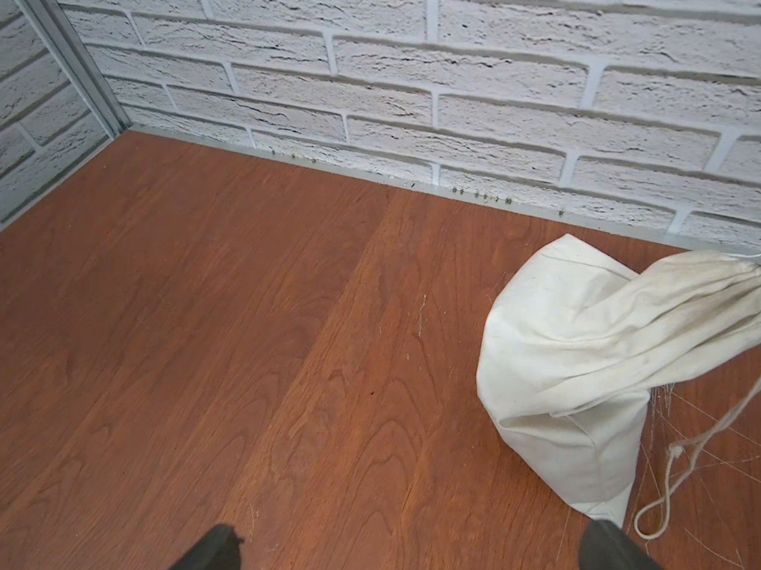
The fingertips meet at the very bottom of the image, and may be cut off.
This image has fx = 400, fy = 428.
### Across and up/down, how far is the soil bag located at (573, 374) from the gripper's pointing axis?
0.096 m right; 0.050 m down

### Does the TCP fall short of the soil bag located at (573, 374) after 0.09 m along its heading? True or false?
True

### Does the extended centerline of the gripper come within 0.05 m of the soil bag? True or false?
False

